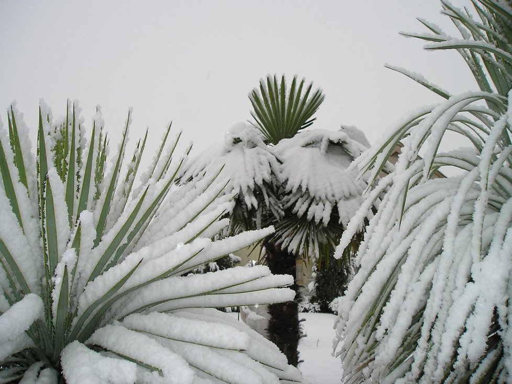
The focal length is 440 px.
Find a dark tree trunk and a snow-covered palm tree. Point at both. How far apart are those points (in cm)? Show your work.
Dark tree trunk: at (285, 310), depth ≈ 375.4 cm
Snow-covered palm tree: at (288, 184), depth ≈ 355.0 cm
Gap across the image ≈ 106.8 cm
Depth gap = 375.4 − 355.0 = 20.4 cm
Straight-line distance = √(gap across the image² + depth gap²) = √(106.8² + 20.4²) = 108.7 cm
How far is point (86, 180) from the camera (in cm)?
145.1
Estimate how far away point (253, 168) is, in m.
3.435
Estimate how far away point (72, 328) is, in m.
1.378
